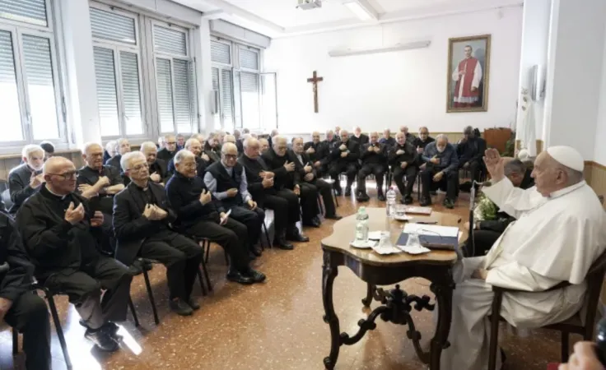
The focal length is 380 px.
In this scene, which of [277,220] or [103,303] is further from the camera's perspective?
[277,220]

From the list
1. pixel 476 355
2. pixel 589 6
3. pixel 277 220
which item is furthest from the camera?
pixel 277 220

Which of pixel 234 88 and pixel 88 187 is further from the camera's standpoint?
pixel 234 88

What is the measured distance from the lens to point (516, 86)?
8.09 meters

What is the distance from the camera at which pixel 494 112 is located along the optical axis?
8.36 meters

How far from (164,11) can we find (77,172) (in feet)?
13.9

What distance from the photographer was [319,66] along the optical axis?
10023 mm

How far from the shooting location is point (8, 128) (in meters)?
5.14

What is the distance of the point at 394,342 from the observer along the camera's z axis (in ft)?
8.16

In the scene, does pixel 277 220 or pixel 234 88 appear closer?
pixel 277 220

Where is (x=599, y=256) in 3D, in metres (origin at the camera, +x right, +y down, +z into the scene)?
(1.38, 0.33, 1.77)

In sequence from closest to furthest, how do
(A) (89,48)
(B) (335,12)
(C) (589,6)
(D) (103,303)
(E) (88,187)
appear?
(D) (103,303) → (C) (589,6) → (E) (88,187) → (A) (89,48) → (B) (335,12)

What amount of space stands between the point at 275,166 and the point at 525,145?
11.1ft

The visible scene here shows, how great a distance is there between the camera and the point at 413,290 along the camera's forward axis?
127 inches

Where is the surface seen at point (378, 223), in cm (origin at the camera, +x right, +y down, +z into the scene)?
(51, 26, 258)

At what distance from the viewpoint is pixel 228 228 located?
369 cm

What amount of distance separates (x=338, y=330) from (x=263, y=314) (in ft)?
2.90

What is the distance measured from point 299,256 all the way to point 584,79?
10.2 feet

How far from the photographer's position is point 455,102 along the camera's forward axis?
8.61 meters

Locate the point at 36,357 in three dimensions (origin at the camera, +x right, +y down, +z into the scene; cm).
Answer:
(-147, 95, 210)

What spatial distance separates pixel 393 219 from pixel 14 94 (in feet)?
17.7

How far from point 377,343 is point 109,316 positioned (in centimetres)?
178

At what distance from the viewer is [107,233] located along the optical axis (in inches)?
141
